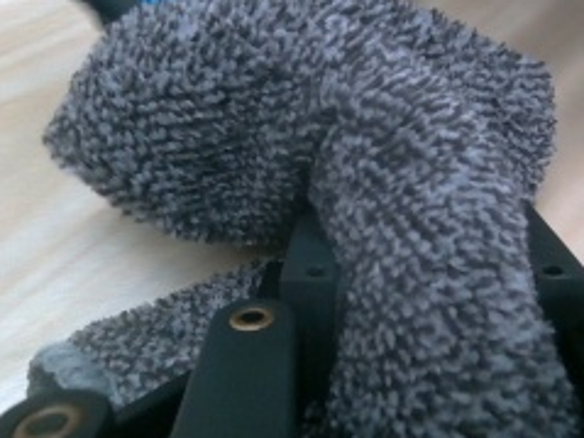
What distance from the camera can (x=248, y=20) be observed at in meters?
0.08

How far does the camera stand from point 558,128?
0.14 meters

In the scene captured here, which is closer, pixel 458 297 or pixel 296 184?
pixel 458 297

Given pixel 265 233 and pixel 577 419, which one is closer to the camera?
pixel 577 419

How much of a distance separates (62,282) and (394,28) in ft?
0.27

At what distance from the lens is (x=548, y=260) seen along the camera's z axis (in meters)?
0.07

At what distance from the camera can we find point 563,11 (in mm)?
152

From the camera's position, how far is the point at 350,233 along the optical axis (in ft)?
0.24

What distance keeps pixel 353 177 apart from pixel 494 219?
0.066 ft

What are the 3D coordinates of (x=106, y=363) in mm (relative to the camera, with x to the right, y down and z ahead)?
(-27, 21, 83)

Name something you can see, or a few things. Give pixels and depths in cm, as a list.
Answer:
- grey fuzzy cloth (379, 189): 7.1 cm

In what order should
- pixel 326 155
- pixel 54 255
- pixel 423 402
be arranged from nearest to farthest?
pixel 423 402
pixel 326 155
pixel 54 255

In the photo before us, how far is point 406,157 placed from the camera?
71 millimetres

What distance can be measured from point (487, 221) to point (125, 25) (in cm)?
6.0

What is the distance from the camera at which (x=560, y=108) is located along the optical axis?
13.8 centimetres

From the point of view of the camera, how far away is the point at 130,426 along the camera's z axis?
67 mm

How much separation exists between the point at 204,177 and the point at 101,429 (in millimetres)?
41

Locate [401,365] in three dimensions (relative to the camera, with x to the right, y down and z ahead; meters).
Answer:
(0.013, 0.017, 0.061)
